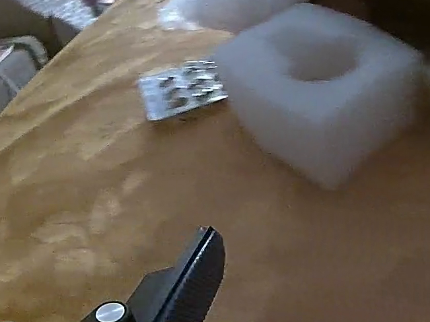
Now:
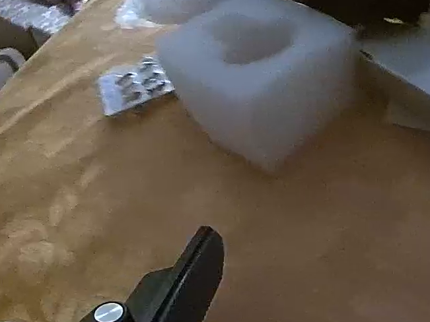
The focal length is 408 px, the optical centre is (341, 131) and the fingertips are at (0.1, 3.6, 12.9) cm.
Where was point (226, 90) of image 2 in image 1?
[294, 108]
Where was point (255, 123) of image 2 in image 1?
[324, 143]
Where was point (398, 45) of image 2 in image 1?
out of view
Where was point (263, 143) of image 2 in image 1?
[328, 163]
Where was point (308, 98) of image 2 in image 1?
[375, 120]
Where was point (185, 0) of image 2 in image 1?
[237, 7]
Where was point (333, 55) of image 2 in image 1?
[400, 78]
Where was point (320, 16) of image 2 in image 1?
[384, 36]
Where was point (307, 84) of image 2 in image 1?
[376, 107]
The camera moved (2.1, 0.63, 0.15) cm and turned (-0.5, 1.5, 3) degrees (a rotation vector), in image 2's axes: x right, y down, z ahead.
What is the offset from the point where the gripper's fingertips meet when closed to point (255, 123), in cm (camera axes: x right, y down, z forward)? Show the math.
Same point in image 1: (324, 143)
Lens distortion: small
Corrected for the turn = (324, 143) rotated by (0.5, -1.5, -3) degrees = (314, 141)
Parallax in x = 314 − 255 = 59 px
Pixels from centre = 314 − 341 = -27 px
Depth = (focal length × move right − pixels from centre × move ahead) / parallax = (408 × 2.1 − (-27) × 0.15) / 59 = (856.8 − (-4.05)) / 59 = 860.85 / 59 = 14.6 cm
Right of the camera = (x − centre x) × depth / focal length = (255 − 341) × 14.6 / 408 = -3.1 cm
Down from the camera = (y − centre y) × depth / focal length = (123 − 131) × 14.6 / 408 = -0.3 cm
Offset = (right, down, depth) − fingertips = (-3.1, -0.3, 14.6) − (0.1, 3.6, 12.9) = (-3.2, -3.9, 1.7) cm
If I closed now, would that point be between the fingertips? no
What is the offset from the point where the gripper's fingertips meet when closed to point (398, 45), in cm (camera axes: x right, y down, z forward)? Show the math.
Same point in image 1: out of view, so can't triangulate
Estimated depth ≈ 16.4 cm
Right of the camera = (x − centre x) × depth / focal length = (398 − 341) × 16.4 / 408 = 2.3 cm
Down from the camera = (y − centre y) × depth / focal length = (45 − 131) × 16.4 / 408 = -3.5 cm
Offset = (right, down, depth) − fingertips = (2.3, -3.5, 16.4) − (0.1, 3.6, 12.9) = (2.2, -7.1, 3.5) cm
If I closed now, would that point be between the fingertips? no
